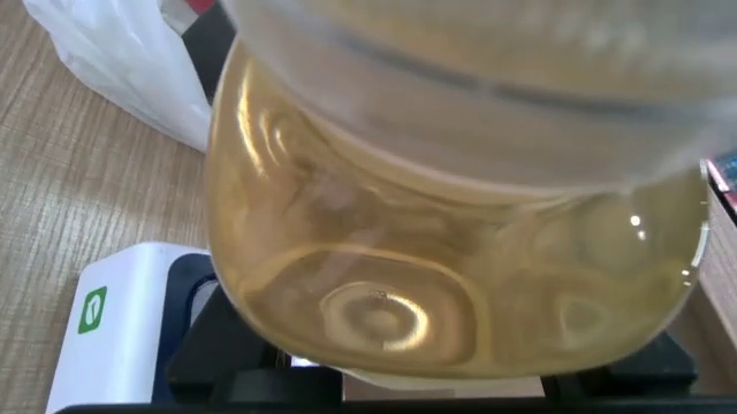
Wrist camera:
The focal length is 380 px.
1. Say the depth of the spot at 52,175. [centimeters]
18.8 cm
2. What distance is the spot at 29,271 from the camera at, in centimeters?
16.8 cm
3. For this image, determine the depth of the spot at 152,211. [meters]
0.226 m
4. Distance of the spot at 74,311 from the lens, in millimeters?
170 mm
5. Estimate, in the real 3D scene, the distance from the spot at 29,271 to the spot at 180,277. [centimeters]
7.0 cm
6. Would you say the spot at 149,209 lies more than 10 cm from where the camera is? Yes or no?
Yes
